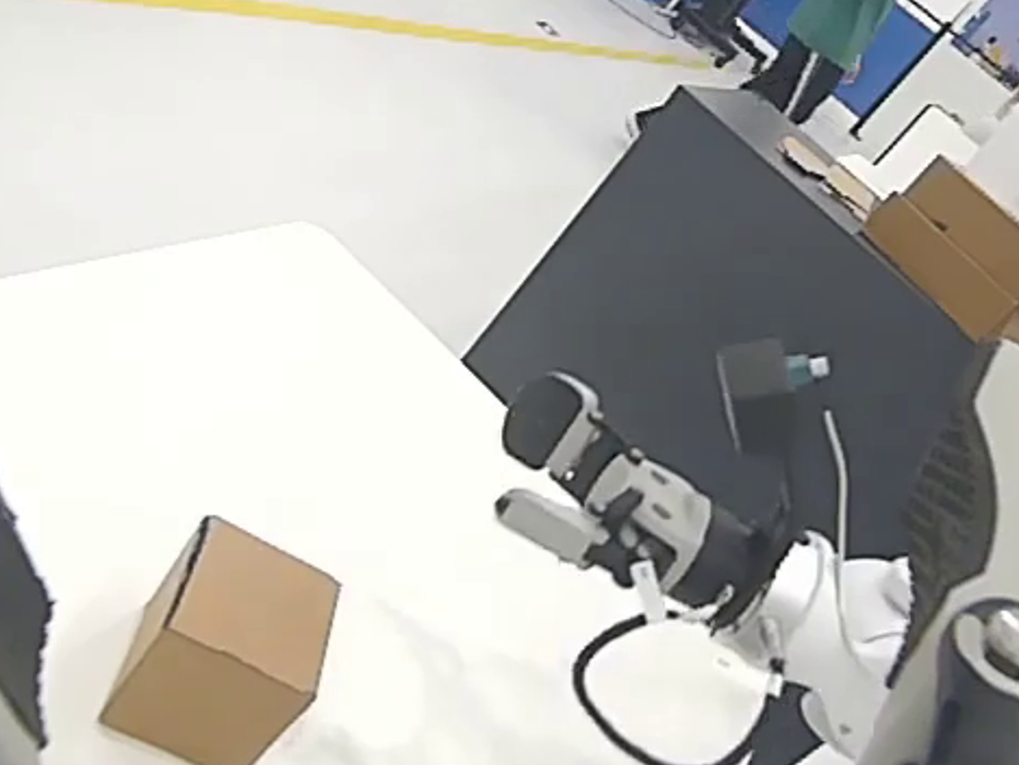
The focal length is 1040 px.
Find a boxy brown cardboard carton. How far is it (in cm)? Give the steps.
Position in the image: (224, 659)
Edge pixels: (184, 758), (275, 549)
Span in pixels = √((275 - 184)² + (758 - 549)²) = 228 px
Real span ≈ 11.2 cm
Depth = focal length × real span / span in pixels = 1040 × 11.2 / 228 = 51.1 cm
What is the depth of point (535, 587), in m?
0.780
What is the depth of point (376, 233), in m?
2.561
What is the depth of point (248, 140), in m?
2.518
